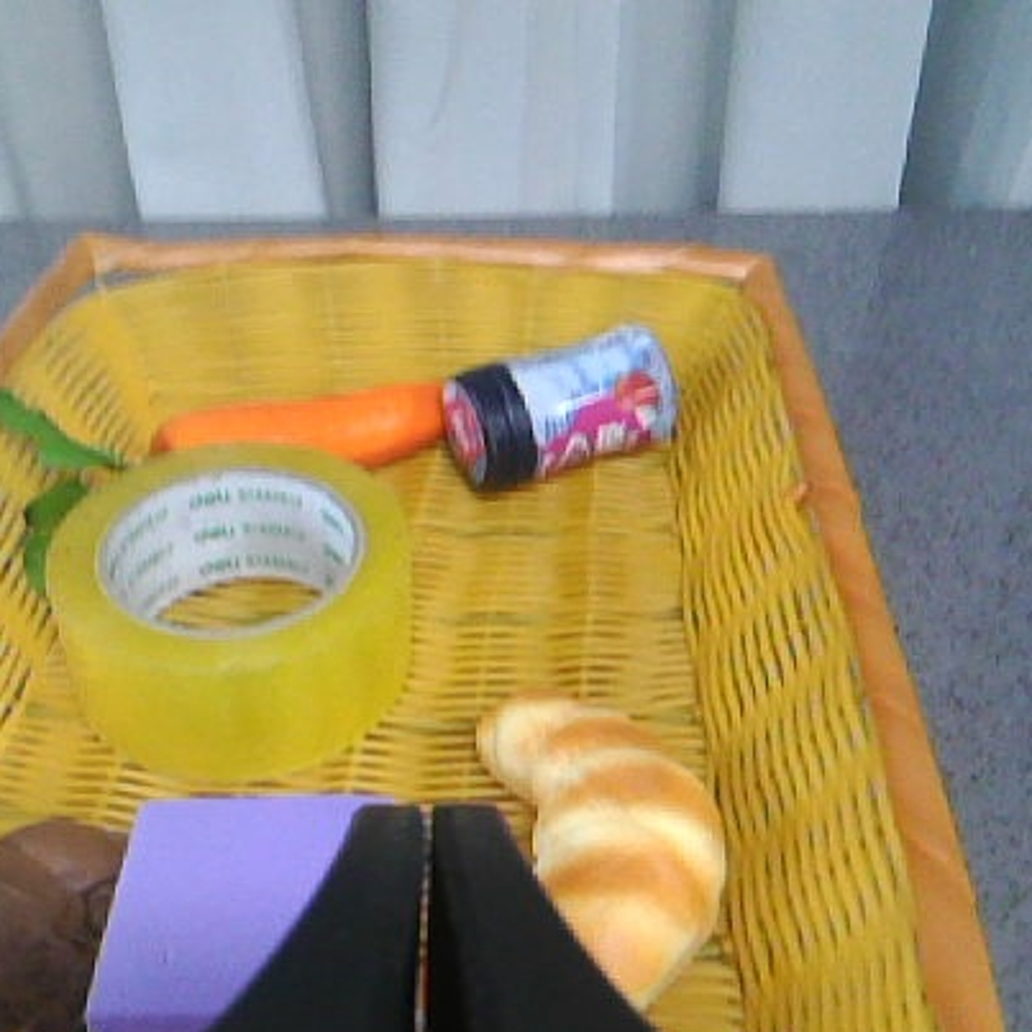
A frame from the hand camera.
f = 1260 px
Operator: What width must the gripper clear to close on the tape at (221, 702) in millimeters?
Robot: 104 mm
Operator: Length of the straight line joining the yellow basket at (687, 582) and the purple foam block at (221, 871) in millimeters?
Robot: 217 mm
